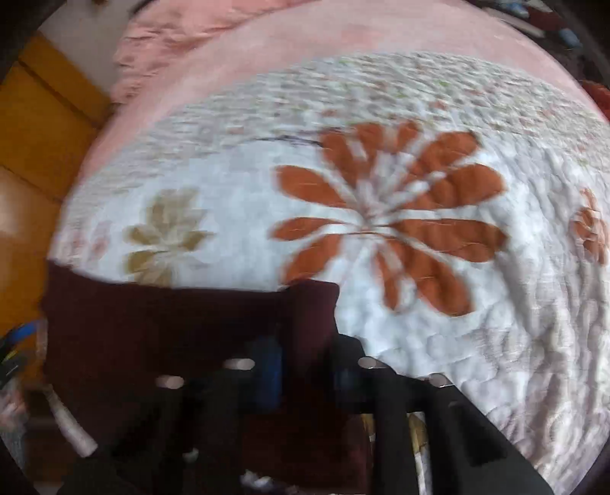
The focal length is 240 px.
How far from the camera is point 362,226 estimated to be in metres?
0.139

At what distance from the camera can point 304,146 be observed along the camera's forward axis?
6.84 inches

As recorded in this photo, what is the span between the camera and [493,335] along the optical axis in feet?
0.309

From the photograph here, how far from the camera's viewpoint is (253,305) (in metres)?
0.143

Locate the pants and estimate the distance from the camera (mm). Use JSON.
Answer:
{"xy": [313, 304], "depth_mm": 112}

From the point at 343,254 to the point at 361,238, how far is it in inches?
0.57

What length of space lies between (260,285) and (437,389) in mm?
120

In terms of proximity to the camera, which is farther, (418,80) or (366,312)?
(418,80)

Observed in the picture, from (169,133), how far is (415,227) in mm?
360

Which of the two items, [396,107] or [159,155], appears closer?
[396,107]

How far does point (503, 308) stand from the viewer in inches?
3.75

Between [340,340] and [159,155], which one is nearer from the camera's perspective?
[340,340]

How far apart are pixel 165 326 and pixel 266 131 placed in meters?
0.196

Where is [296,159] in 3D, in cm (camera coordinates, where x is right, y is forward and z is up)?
(-0.7, 17.2, 7.9)

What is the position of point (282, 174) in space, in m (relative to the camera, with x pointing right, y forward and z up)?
(-0.018, 0.171, 0.066)

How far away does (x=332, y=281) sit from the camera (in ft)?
0.445

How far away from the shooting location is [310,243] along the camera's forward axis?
0.147 m

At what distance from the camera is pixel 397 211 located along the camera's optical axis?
0.133m

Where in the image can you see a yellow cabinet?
(41, 133)
